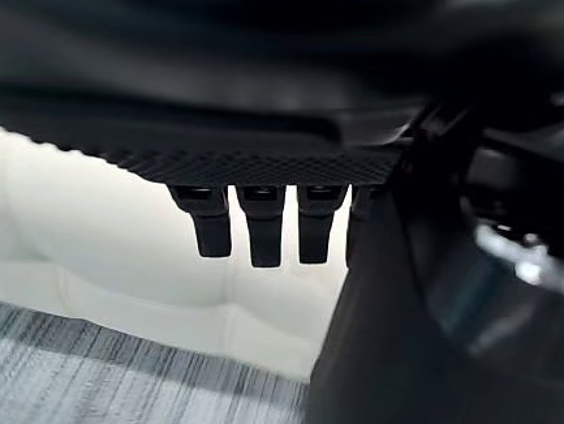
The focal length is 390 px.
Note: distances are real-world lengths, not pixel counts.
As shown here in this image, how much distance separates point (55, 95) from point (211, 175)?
0.109 ft

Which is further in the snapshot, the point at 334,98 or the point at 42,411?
the point at 42,411

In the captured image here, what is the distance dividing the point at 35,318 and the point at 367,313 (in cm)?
79.6

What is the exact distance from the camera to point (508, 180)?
0.061 m

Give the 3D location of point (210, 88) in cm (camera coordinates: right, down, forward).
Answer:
(-1.1, -1.9, 6.2)

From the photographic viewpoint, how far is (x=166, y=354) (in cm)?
71.0

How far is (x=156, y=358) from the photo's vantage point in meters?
0.714

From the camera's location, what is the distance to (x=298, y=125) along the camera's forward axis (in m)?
0.065

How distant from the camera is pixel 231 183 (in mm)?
94

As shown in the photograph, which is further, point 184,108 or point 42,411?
point 42,411

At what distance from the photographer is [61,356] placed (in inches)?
27.18

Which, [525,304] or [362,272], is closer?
[525,304]

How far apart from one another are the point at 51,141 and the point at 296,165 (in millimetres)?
47

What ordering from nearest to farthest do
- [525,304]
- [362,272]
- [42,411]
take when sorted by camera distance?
[525,304] → [362,272] → [42,411]

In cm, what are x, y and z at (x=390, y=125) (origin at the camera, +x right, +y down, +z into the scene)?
(1.8, -1.4, 6.5)

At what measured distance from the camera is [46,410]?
2.069ft

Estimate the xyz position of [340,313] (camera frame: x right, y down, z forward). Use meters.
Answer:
(0.014, 0.024, 0.091)

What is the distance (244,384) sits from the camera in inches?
27.85

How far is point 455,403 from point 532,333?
0.063ft

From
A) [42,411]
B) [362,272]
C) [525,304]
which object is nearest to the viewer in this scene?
[525,304]

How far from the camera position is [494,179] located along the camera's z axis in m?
0.061

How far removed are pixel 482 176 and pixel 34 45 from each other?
0.226 ft
